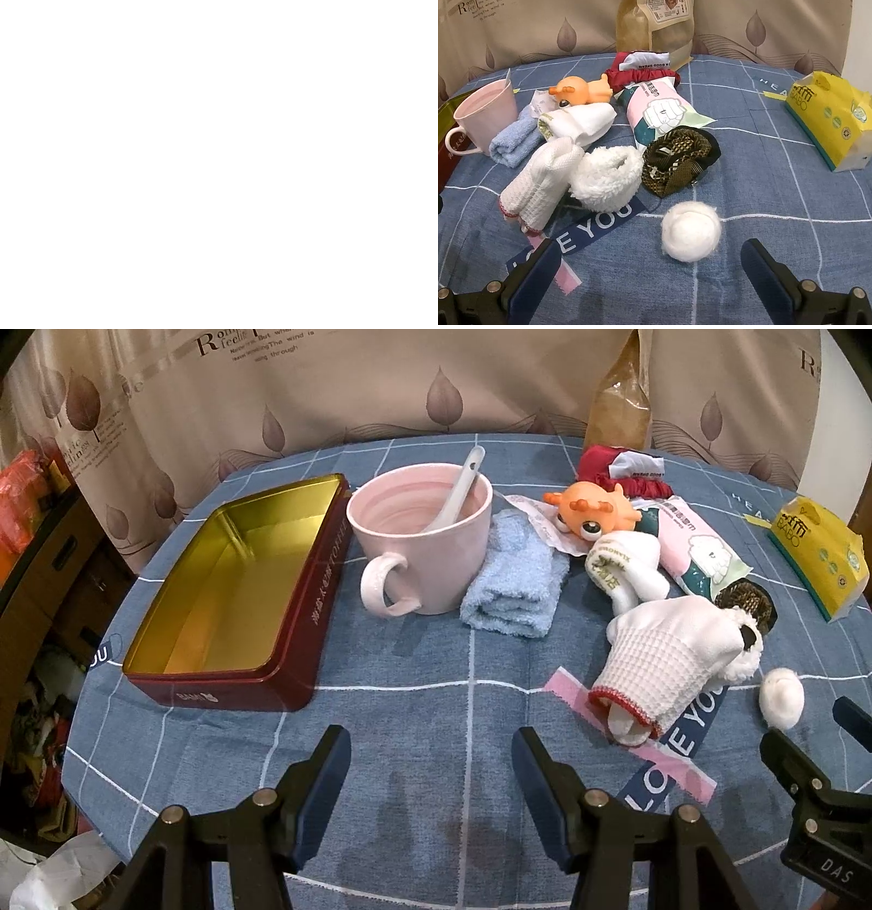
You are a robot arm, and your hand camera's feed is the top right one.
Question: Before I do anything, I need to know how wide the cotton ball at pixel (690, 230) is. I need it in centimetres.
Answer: Approx. 4.3 centimetres

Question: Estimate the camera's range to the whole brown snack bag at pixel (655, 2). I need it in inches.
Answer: Approx. 9.9 inches

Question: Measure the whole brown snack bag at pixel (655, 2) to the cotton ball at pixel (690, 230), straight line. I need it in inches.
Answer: Approx. 13.1 inches

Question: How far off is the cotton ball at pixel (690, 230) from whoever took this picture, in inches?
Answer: Approx. 5.5 inches

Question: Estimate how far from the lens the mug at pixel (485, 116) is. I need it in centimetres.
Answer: Approx. 19.3 centimetres

